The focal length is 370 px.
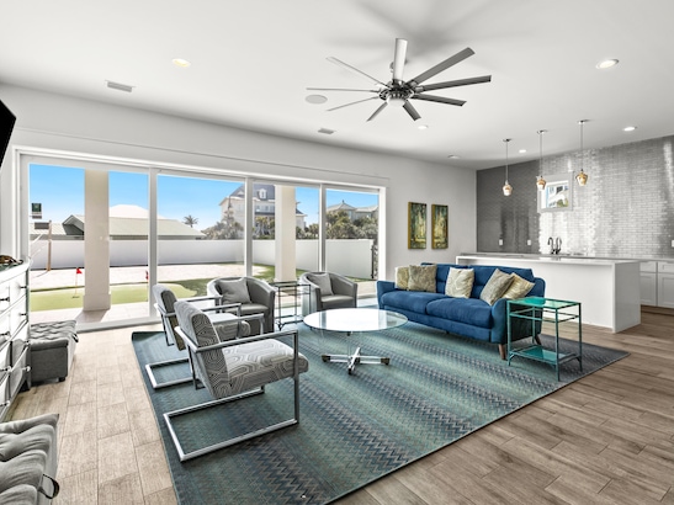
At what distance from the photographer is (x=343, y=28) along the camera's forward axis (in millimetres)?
3089

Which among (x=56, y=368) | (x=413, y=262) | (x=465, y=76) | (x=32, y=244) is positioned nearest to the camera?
(x=56, y=368)

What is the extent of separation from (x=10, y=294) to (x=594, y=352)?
535cm

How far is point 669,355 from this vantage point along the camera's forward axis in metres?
3.90

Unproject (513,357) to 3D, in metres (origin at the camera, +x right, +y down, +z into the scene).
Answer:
(1.89, 1.13, 3.85)

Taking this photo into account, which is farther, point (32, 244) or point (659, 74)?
point (32, 244)

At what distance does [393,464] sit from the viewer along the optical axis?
6.69 ft

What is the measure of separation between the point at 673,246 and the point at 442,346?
203 inches

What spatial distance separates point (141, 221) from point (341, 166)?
3572mm

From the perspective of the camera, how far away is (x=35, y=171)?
4.78 m

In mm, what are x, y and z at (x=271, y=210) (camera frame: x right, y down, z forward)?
(-1135, -746, 6432)

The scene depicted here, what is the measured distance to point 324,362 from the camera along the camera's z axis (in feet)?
12.3

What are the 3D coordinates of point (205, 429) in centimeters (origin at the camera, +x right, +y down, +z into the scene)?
(-88, 118, 248)

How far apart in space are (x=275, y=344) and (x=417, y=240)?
19.4 feet

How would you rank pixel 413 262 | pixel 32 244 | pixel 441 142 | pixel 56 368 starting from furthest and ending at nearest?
pixel 413 262, pixel 441 142, pixel 32 244, pixel 56 368

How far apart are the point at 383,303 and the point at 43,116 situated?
4.95 m

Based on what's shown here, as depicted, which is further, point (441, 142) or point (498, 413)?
point (441, 142)

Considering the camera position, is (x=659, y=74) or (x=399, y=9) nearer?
(x=399, y=9)

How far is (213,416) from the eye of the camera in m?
2.66

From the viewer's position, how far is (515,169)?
847 cm

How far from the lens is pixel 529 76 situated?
12.9 ft

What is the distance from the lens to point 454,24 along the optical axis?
2971mm

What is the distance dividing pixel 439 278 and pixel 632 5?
3.69 meters
